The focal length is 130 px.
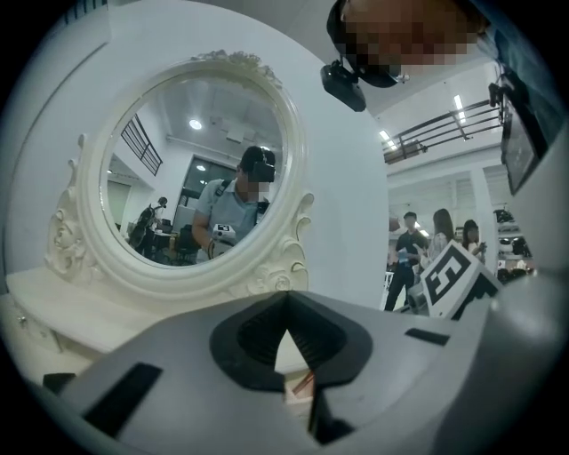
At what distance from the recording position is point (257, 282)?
0.259 meters

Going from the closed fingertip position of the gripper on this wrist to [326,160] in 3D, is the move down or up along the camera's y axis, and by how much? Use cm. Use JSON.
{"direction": "up", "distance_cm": 27.8}

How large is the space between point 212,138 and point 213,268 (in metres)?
0.300

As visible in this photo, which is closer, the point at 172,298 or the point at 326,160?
the point at 172,298

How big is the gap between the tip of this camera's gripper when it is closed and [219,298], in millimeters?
195

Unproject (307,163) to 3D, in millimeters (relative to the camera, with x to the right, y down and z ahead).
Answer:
(57, -160, 326)

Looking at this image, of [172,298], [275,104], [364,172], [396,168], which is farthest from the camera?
[396,168]

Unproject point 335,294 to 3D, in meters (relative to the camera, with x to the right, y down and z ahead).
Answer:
(0.169, 0.230, 0.402)

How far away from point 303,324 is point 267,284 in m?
0.193

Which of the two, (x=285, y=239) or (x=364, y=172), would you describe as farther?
(x=364, y=172)

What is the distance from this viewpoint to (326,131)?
0.441 m

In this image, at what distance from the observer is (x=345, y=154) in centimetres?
48.5

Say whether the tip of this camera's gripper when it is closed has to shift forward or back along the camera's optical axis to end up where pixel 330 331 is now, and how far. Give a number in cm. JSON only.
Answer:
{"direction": "back", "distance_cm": 5.2}

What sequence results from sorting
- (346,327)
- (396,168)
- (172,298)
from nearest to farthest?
1. (346,327)
2. (172,298)
3. (396,168)

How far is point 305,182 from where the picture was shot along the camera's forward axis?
319mm

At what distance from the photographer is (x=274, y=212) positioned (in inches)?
10.86

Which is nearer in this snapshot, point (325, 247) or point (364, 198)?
point (325, 247)

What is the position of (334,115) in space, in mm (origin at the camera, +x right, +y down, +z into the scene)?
(227, -507, 489)

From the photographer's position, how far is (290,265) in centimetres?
29.7

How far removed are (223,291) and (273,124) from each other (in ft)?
1.484

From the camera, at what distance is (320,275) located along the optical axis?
37.4 cm

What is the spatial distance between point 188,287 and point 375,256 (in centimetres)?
69.0

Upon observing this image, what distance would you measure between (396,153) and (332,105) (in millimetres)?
2991

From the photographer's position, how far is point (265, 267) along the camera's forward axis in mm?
266

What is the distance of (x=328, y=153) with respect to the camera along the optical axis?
0.431 meters

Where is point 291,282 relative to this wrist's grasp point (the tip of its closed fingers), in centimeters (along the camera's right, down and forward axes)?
(0.5, 6.8, 16.5)

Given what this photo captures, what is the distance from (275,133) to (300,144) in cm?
8.8
